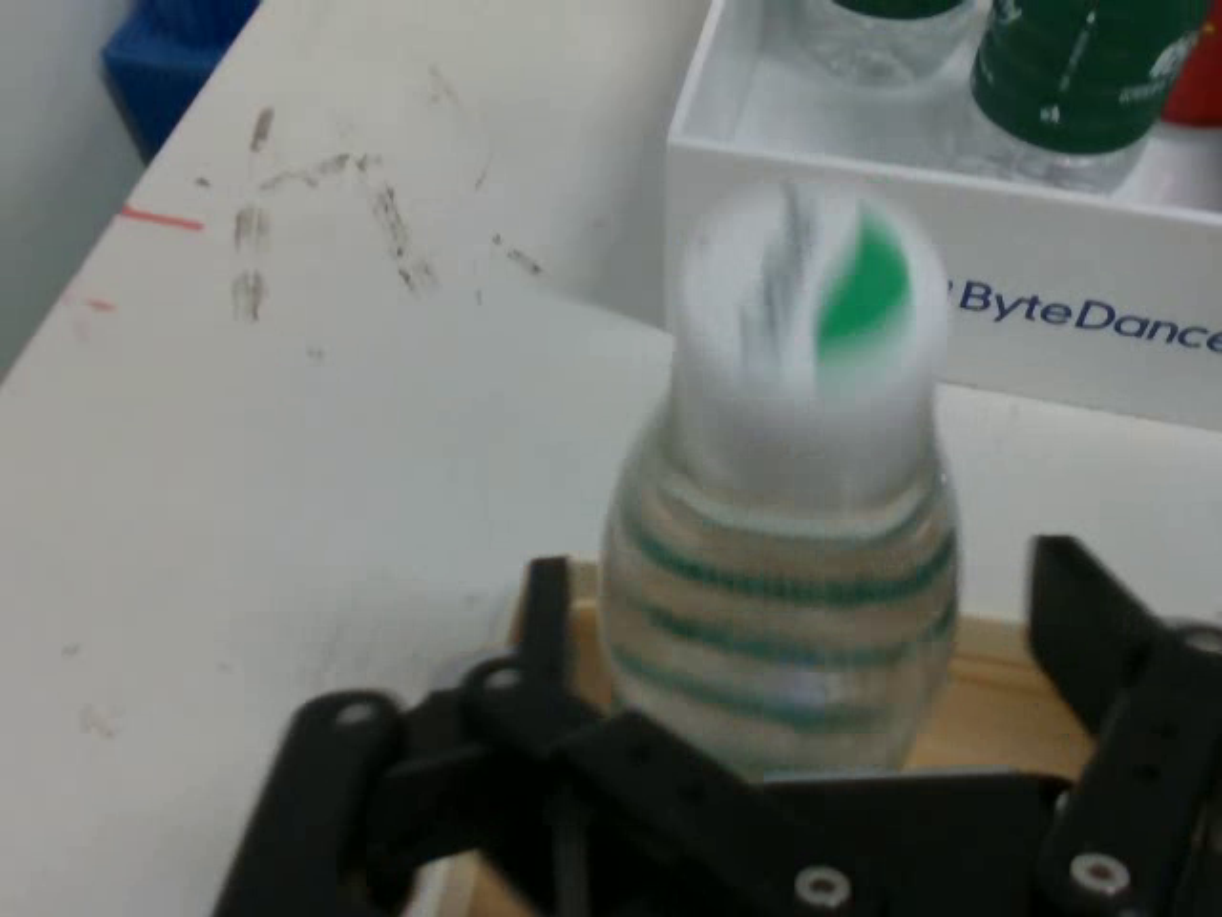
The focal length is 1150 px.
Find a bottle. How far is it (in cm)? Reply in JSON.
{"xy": [1072, 75], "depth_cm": 33.5}
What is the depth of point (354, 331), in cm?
37.7
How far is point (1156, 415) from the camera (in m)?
0.347
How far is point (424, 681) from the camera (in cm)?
31.0
